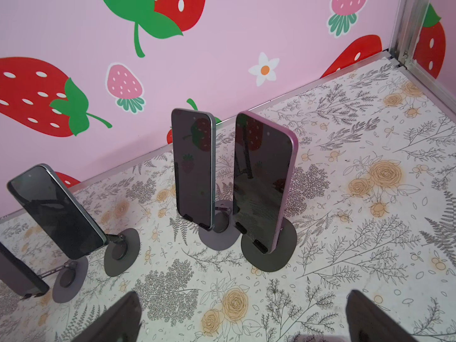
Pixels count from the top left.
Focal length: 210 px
- Relative to the purple-edged phone seen at (262, 182), is the gripper positioned on the left or the right in this image?
= left
- In a straight line, is the grey-edged phone seen at (192, 169) within 0.36 m of where the gripper's fingertips are? Yes or no?
= Yes.
